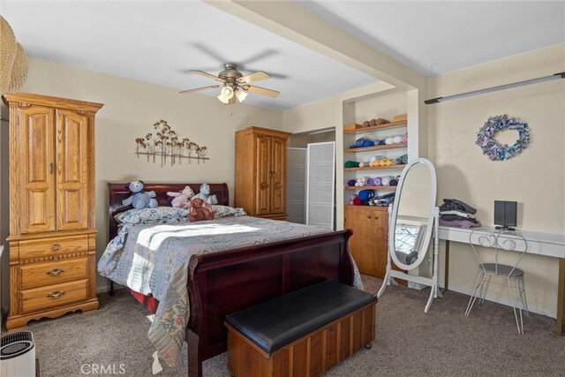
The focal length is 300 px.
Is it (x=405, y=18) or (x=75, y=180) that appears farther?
(x=75, y=180)

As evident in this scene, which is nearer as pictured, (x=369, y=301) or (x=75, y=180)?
(x=369, y=301)

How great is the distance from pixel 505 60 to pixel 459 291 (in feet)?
8.94

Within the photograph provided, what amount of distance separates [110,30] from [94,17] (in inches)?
8.6

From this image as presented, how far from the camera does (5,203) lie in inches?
122

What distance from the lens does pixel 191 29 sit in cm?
271

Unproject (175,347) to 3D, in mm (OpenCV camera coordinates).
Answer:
(-670, 992, 1870)

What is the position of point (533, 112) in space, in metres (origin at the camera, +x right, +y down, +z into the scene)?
(2.64, -0.80, 3.15)

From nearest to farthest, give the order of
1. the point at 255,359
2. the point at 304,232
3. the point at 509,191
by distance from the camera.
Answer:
the point at 255,359, the point at 304,232, the point at 509,191

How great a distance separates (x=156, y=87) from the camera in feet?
13.7

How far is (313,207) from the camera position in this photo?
17.1 feet

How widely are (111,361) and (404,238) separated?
10.4 feet

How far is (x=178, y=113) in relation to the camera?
14.4 ft

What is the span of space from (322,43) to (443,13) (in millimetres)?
1005

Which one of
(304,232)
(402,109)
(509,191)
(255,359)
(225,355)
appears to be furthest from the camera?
(402,109)

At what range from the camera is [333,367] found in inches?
85.5

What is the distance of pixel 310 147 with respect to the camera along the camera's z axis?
523 centimetres

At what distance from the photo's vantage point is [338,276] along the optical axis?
9.63 feet

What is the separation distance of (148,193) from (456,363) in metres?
3.64

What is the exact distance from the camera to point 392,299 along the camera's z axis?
3439 millimetres

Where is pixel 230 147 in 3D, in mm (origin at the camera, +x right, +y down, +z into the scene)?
(-859, -690, 4980)

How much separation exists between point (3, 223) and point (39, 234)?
58 cm

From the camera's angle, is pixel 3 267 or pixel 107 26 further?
pixel 3 267
